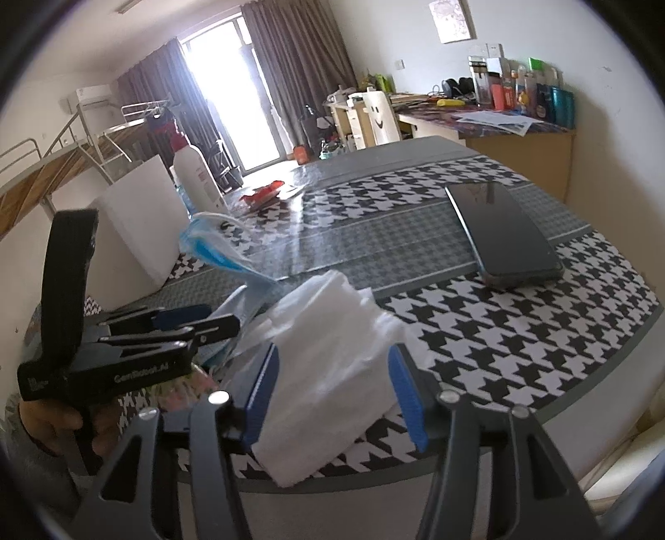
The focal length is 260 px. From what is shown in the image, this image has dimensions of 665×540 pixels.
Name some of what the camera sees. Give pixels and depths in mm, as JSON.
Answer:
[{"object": "white tissue", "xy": [333, 357], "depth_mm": 141}, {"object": "dark phone", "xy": [503, 236], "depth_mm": 173}, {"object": "houndstooth table", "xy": [520, 341], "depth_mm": 123}]

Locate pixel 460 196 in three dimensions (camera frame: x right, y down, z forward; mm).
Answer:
(133, -90, 231)

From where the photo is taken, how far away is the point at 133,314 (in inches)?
6.34

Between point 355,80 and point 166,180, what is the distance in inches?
139.34

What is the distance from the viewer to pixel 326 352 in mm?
143

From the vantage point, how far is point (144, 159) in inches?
108.12

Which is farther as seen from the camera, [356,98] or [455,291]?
[356,98]

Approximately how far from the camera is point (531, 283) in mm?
147

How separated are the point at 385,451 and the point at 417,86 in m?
2.114

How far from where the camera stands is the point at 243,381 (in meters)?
0.084

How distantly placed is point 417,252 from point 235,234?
24.2 centimetres

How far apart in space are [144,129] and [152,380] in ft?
11.651

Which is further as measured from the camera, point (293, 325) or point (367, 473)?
point (293, 325)

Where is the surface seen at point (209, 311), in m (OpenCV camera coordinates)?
(-0.105, 0.024, 0.197)

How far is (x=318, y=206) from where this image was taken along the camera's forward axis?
0.316m

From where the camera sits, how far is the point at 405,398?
84 mm

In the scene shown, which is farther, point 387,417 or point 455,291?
point 455,291

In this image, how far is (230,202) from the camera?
43.9 centimetres
